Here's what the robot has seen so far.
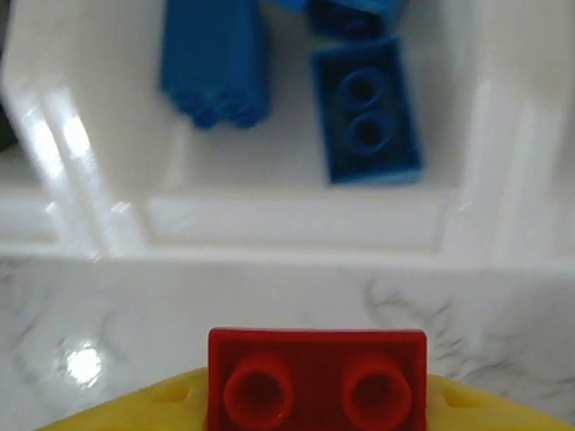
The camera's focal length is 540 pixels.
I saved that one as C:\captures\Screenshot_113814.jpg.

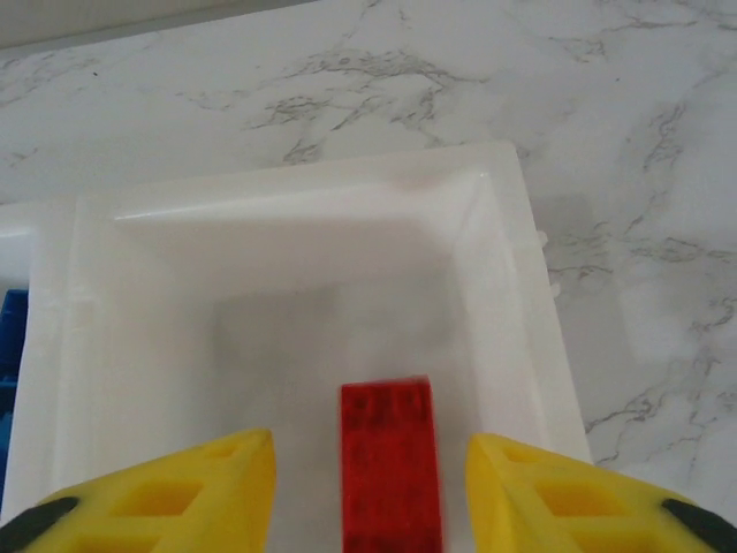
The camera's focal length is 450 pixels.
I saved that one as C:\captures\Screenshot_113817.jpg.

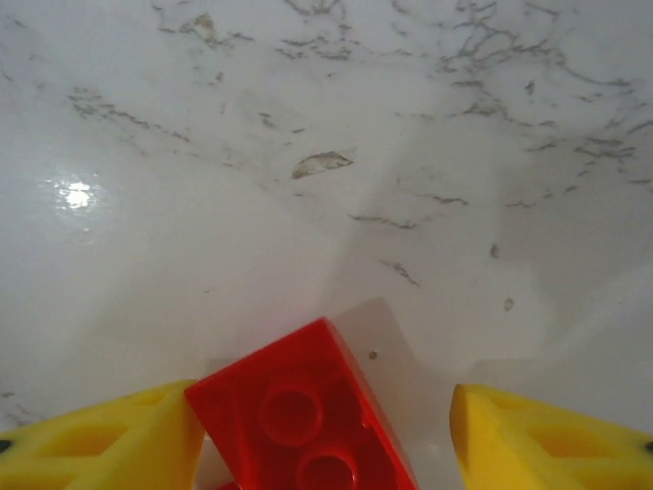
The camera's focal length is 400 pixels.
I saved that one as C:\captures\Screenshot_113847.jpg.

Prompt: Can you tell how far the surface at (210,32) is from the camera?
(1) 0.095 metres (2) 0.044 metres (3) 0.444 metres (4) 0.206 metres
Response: (1)

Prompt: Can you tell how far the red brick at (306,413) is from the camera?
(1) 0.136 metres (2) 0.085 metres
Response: (2)

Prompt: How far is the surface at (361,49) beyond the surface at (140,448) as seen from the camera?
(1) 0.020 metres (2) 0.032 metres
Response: (2)

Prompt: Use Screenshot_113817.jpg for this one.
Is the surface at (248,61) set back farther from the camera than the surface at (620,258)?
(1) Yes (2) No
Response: (1)

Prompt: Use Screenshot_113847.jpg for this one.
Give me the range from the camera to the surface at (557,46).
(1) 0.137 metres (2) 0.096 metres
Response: (2)

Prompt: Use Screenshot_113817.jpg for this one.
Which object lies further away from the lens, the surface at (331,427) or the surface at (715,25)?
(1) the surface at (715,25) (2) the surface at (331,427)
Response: (1)

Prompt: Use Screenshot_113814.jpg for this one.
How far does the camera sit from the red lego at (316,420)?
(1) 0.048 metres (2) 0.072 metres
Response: (2)

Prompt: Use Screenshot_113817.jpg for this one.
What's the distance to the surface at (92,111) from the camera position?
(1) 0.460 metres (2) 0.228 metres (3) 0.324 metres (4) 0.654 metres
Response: (2)

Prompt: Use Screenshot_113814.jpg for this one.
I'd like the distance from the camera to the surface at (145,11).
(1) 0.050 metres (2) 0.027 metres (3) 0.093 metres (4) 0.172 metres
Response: (4)

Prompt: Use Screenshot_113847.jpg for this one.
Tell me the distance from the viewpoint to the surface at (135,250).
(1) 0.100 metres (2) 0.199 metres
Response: (1)

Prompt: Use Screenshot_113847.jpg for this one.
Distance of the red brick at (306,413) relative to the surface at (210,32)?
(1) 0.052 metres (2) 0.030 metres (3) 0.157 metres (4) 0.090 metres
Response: (4)

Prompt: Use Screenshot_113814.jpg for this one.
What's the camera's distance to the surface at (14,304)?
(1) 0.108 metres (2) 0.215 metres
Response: (2)

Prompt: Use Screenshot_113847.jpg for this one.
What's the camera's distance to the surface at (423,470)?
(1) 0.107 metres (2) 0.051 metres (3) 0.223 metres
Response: (1)

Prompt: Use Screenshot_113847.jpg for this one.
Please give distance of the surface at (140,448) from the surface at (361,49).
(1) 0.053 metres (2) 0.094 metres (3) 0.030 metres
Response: (2)

